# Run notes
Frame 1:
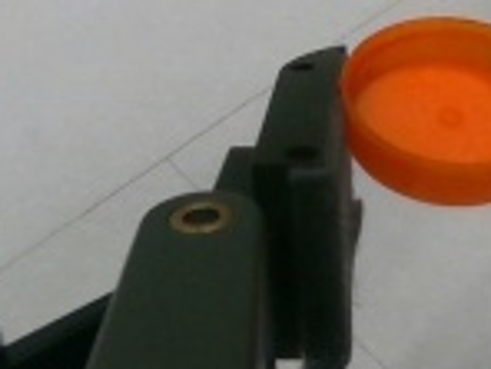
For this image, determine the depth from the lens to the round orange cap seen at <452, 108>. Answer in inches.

4.0

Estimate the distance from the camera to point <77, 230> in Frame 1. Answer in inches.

6.9

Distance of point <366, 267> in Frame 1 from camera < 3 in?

no

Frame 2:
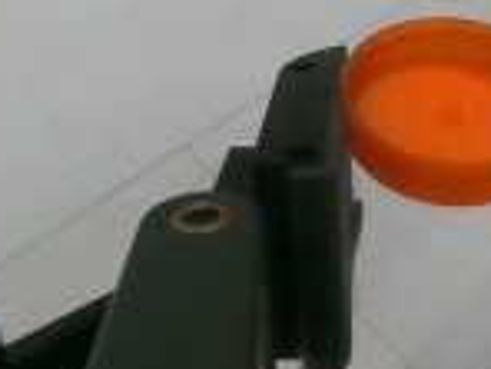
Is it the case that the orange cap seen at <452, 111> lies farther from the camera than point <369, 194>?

no

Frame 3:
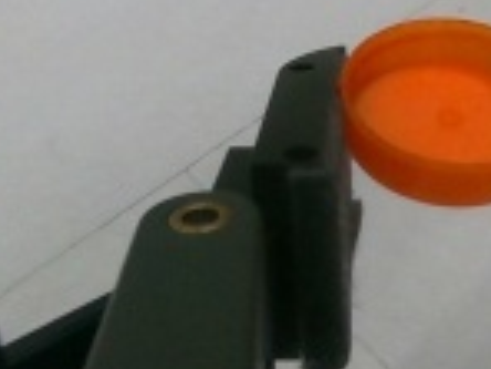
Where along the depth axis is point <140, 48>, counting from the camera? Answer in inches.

8.2

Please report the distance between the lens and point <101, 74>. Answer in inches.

8.0

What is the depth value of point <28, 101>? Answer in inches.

7.9

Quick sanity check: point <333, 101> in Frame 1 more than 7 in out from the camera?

no

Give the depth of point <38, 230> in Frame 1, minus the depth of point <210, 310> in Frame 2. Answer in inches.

4.3

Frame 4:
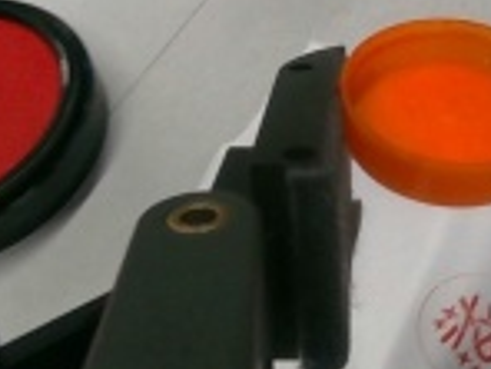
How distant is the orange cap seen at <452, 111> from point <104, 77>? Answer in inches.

5.1

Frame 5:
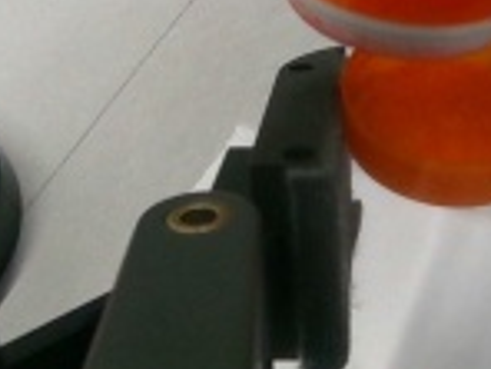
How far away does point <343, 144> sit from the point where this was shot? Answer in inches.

3.5

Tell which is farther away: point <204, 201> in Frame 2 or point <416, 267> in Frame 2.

point <416, 267> in Frame 2

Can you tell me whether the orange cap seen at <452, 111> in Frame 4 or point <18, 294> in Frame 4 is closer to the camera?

orange cap seen at <452, 111> in Frame 4

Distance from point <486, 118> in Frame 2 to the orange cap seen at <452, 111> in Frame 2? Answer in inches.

0.2

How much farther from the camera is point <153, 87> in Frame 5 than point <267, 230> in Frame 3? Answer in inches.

4.1

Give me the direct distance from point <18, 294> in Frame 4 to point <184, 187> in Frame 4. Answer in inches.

1.6

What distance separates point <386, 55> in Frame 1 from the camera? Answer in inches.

4.2

